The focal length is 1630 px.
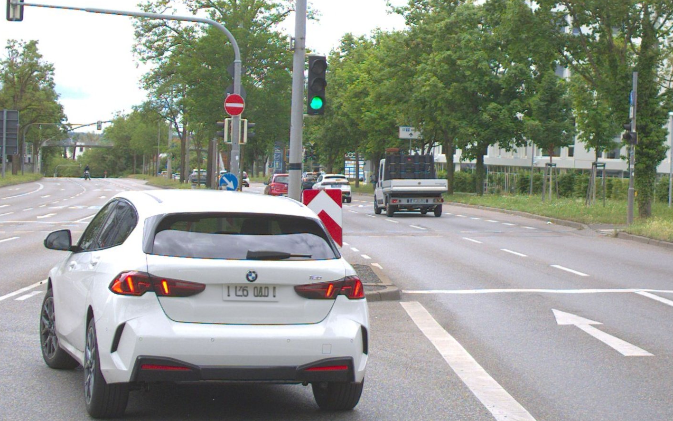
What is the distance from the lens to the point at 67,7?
141 feet

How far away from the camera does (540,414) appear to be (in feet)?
36.5

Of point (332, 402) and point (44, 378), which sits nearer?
point (332, 402)

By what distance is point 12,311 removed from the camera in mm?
18576

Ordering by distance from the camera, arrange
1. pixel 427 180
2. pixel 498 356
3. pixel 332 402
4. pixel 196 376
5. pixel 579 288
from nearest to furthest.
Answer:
pixel 196 376 < pixel 332 402 < pixel 498 356 < pixel 579 288 < pixel 427 180

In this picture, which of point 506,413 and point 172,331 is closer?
point 172,331

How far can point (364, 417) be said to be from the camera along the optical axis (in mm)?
10190

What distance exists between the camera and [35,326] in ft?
55.7

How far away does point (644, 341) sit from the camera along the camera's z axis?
15.9 metres

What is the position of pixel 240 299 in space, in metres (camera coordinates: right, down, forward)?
(-0.57, 0.53, 9.66)

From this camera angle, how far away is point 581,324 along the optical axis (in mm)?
17663

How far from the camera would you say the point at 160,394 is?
9.53 metres

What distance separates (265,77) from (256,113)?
6.37 m

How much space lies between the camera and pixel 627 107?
4963 cm

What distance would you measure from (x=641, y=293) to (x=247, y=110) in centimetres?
2280

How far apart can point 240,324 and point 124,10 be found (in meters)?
34.6

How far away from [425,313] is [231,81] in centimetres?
3243

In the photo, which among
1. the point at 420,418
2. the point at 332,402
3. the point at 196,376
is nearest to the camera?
the point at 196,376

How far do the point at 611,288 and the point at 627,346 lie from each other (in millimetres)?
7683

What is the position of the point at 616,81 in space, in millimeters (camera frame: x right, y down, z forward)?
(8520, -3908, 49398)

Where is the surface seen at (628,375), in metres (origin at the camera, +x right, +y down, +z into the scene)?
(2.37, 1.33, 13.18)

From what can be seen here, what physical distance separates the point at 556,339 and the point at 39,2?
29460mm

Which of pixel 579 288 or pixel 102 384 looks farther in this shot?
pixel 579 288
